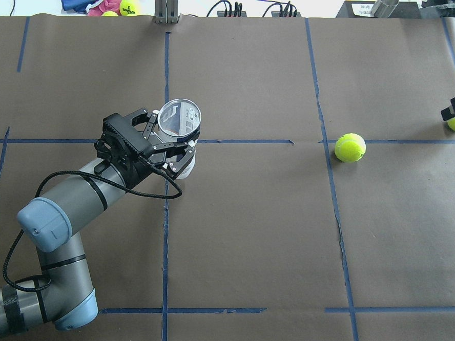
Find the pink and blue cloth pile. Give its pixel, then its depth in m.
(89, 7), 1.158 m
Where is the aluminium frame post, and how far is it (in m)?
(166, 11), 0.991 m
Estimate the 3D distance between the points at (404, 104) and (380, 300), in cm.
51.7
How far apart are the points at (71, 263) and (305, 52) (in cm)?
83.3
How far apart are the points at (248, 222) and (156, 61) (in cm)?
50.4
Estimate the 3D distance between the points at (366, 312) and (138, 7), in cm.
105.3
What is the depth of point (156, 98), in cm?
94.2
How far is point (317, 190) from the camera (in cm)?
85.5
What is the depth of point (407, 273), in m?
0.79
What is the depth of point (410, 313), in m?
0.76
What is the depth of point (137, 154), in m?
0.51
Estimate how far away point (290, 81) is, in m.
0.97
